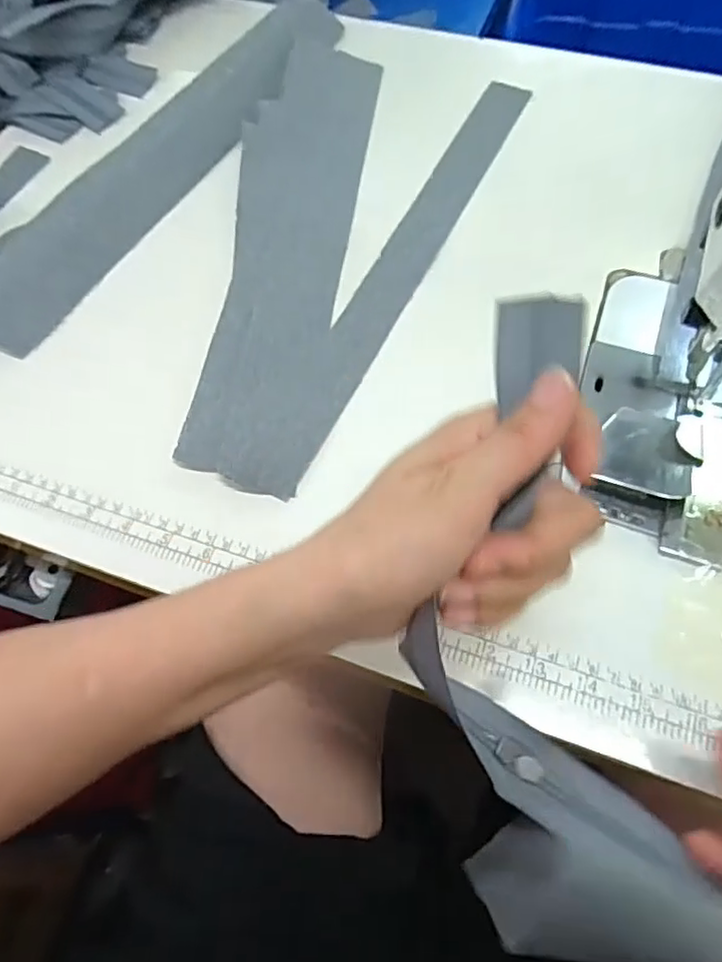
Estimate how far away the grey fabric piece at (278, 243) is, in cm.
44.5
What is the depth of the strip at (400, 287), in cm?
43.3
